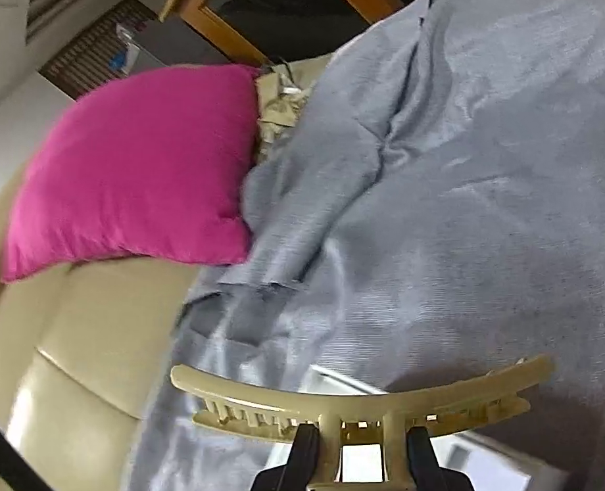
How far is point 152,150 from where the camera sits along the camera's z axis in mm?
499

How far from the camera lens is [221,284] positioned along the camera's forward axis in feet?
1.53

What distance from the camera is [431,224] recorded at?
0.28m

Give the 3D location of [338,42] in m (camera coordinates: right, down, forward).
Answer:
(0.063, -0.448, 0.802)

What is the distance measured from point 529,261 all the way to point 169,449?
16.51 inches

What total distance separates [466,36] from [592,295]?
13.75 inches

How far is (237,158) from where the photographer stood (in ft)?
1.74

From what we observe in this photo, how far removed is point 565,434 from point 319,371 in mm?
127

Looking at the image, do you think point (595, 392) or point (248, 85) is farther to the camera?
point (248, 85)

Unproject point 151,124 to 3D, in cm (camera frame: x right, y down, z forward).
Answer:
(-21.0, -17.5, 52.0)

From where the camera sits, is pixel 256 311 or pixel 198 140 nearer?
pixel 256 311

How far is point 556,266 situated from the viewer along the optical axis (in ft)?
0.60

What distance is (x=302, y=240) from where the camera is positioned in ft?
1.39

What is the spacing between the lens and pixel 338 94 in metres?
0.48

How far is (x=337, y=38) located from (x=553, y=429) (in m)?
0.85

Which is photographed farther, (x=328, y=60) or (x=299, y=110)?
(x=328, y=60)

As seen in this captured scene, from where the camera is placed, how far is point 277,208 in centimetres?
47.1
